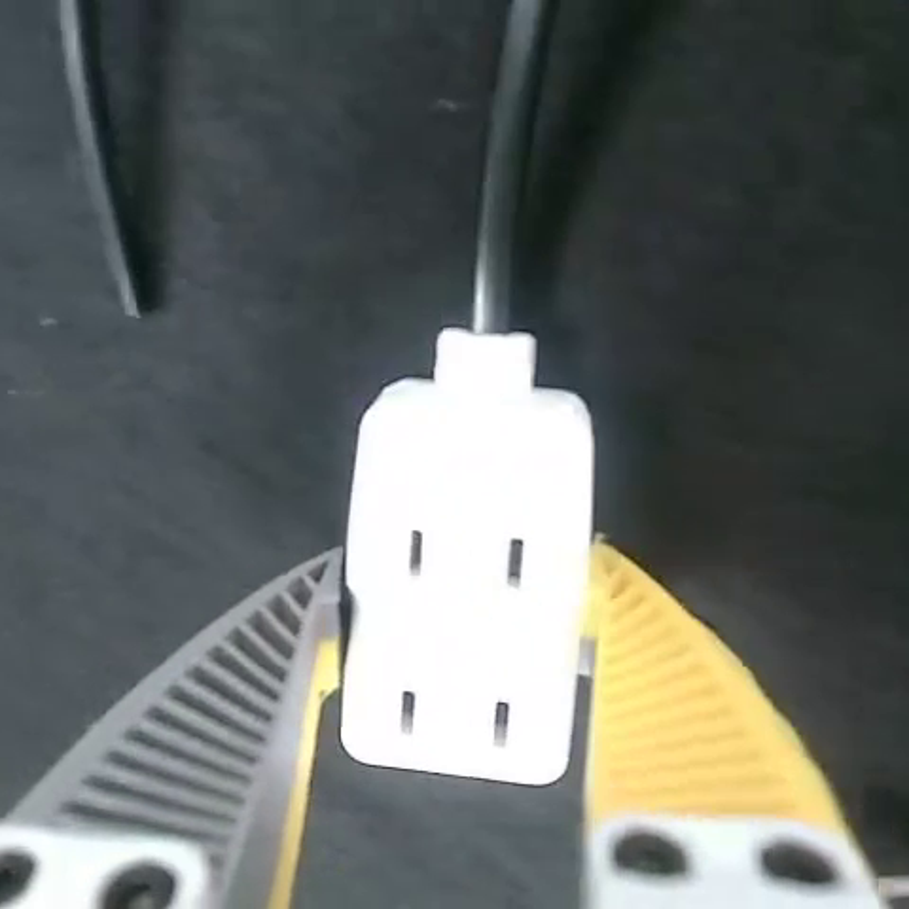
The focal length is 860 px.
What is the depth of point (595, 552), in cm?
11.1
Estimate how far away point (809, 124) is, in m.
0.099
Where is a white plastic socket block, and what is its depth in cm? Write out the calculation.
Position in the image: (474, 459)
Edges: (446, 774), (489, 335)
Size in pixels = sqrt((489 - 446)**2 + (774 - 335)**2) = 441 px
True size ~ 5.4 cm
Depth = focal length * true size / size in pixels = 860 * 5.4 / 441 = 10.5 cm
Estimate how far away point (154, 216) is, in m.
0.114
